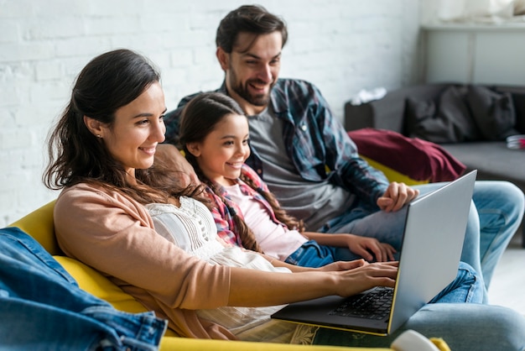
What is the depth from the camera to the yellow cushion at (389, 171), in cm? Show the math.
Edges: (361, 156), (429, 181)
Actual size across the view ≈ 28.9 cm
Size in the image = √((429 - 361)² + (181 - 156)²) = 72 px
Focal length ≈ 720 px
Depth = focal length × actual size / size in the image = 720 × 28.9 / 72 = 289.0 cm
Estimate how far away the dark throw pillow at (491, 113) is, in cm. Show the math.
Edges: (489, 88), (489, 140)
Actual size across the view ≈ 29.6 cm
Size in the image = 140 - 88 = 52 px
Depth = focal length × actual size / size in the image = 720 × 29.6 / 52 = 409.8 cm
